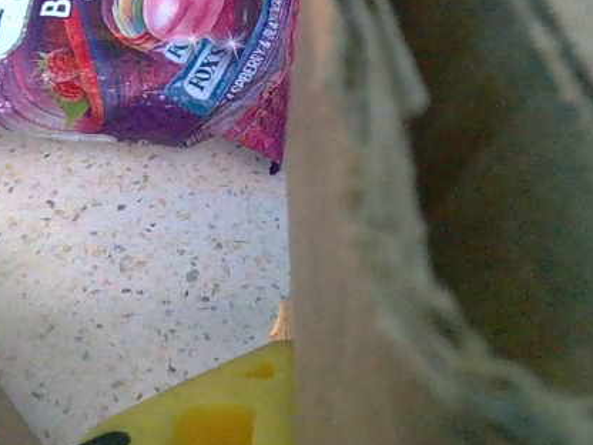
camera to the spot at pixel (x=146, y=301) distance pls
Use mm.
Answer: About 189 millimeters.
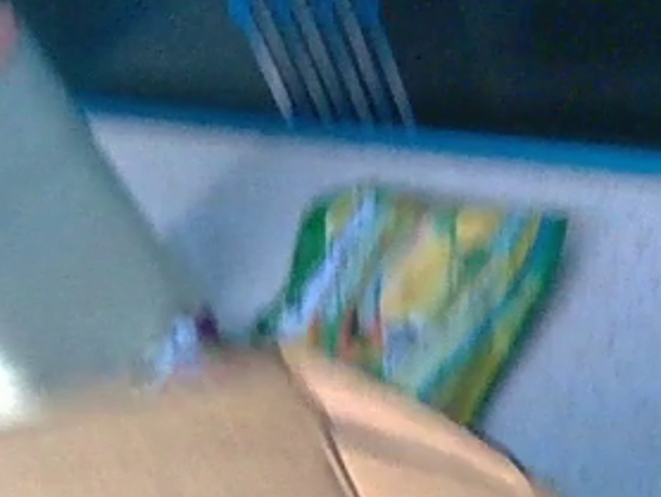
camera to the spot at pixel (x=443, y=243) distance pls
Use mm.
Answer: About 470 millimeters.
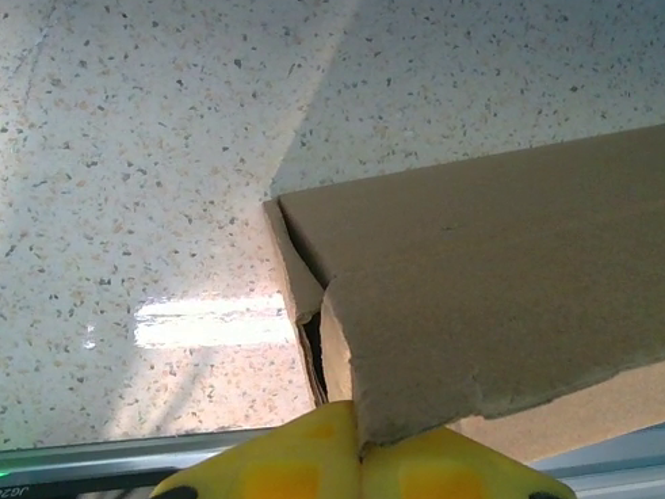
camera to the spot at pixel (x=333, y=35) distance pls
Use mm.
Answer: About 248 millimeters.
